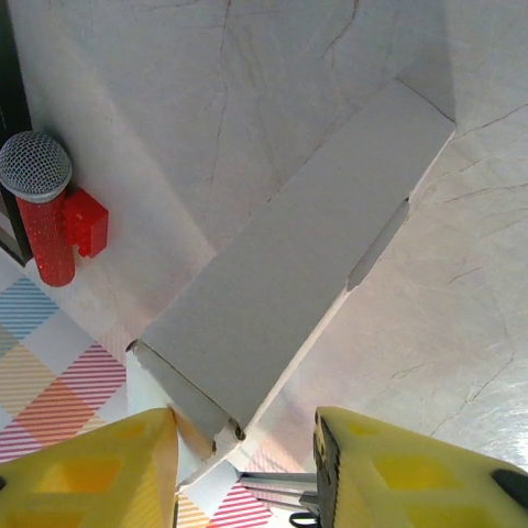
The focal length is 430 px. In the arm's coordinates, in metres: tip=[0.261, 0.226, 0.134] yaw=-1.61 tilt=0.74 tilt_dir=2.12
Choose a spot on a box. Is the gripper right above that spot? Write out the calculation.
Box: at (299, 276)
Where the gripper would land: (246, 428)
Offset right in the image ≈ -0.010 m (measured in the arm's xy plane; from this camera angle, the point appears right of the landing spot)
Offset up in the image ≈ 0.013 m
Image right, in the arm's axes = (cos(yaw), sin(yaw)) = (cos(-1.61), sin(-1.61)) = (-0.039, -0.999)
Image up, in the arm's axes = (-sin(yaw), cos(yaw)) = (0.999, -0.039)
Move = offset right × image right + offset up × image up = -0.010 × (-0.039, -0.999) + 0.013 × (0.999, -0.039) = (0.013, 0.009) m
Target = tip + move = (0.261, 0.226) + (0.013, 0.009) = (0.274, 0.235) m
Length of the move = √(0.013² + 0.009²) = 0.016 m
Lined up (within 0.02 m)? 0.016 < 0.02, so yes
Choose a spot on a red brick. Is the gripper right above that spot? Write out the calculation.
Red brick: at (88, 220)
Where the gripper would land: (246, 428)
Offset right in the image ≈ -0.240 m
Offset up in the image ≈ -0.144 m (measured in the arm's xy plane; from this camera angle, the point appears above the landing spot)
Image right, in the arm's axes = (cos(yaw), sin(yaw)) = (cos(-1.61), sin(-1.61)) = (-0.039, -0.999)
Image up, in the arm's axes = (-sin(yaw), cos(yaw)) = (0.999, -0.039)
Move = offset right × image right + offset up × image up = -0.240 × (-0.039, -0.999) + (-0.144) × (0.999, -0.039) = (-0.134, 0.245) m
Target = tip + move = (0.261, 0.226) + (-0.134, 0.245) = (0.127, 0.471) m
Length of the move = √((-0.134)² + 0.245²) = 0.279 m
Lined up (within 0.02 m)? 0.279 ≥ 0.02, so no
